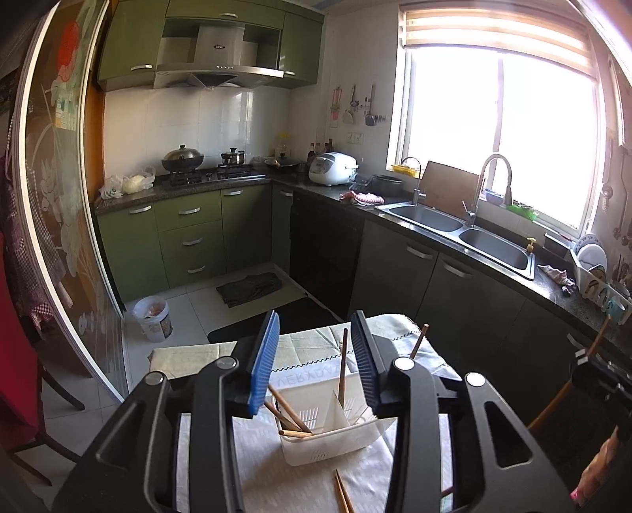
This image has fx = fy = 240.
Looking through the camera, pixel x=339, y=199 is about 1.23 m away.
Along the camera's viewing axis, pixel x=479, y=371 is 0.78 m out.
The extra depth of pixel x=198, y=130 over pixel x=470, y=105 is 0.60 m.
